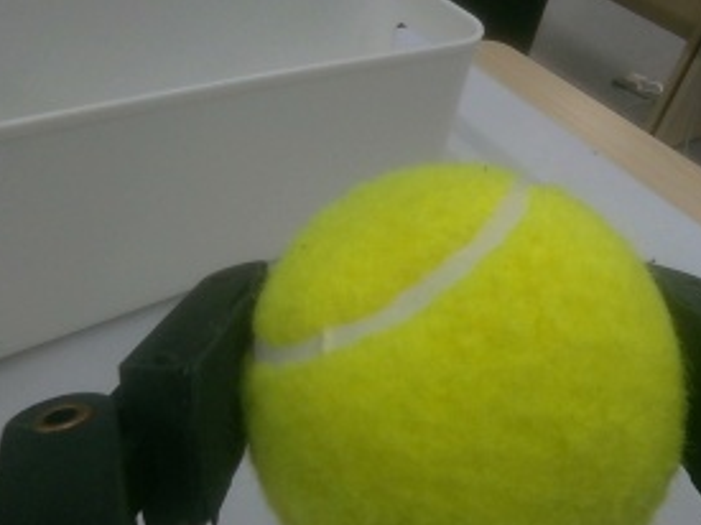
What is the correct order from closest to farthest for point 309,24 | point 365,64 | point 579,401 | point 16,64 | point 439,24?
point 579,401 → point 365,64 → point 16,64 → point 439,24 → point 309,24

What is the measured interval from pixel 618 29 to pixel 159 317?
2528 mm

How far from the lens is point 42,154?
6.44 inches

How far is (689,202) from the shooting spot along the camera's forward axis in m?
0.353

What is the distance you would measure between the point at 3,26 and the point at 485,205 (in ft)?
0.738

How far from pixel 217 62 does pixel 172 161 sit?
100mm

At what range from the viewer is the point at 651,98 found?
178.8 cm

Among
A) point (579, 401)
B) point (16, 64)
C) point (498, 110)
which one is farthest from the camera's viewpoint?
point (498, 110)

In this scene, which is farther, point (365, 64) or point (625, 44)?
point (625, 44)

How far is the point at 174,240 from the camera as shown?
0.696ft

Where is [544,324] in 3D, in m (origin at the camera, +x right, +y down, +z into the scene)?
(0.019, 0.006, 0.054)

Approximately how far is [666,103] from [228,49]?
155.3 centimetres

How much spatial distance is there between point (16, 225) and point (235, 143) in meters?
0.071

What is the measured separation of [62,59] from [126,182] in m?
0.086

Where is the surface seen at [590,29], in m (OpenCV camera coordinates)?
(0.991, -0.966, 2.201)

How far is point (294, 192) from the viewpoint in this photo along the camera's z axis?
0.747 ft

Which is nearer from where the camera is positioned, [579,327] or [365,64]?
[579,327]

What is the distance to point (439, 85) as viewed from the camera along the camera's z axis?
22.9 cm

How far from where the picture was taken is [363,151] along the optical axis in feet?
0.762

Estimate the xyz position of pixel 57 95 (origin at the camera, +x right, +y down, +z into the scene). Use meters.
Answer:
(-0.120, -0.069, 0.238)

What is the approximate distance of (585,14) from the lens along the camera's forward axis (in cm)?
231.3

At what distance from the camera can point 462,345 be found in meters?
0.054

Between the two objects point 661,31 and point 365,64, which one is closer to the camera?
point 365,64
